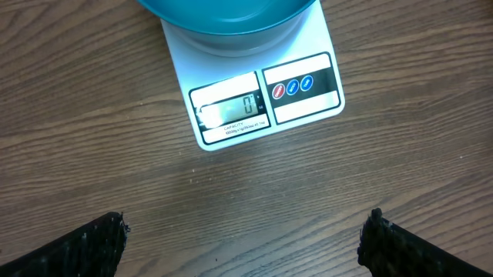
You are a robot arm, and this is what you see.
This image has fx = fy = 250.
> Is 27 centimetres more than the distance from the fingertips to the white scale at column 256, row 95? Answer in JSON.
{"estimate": true}
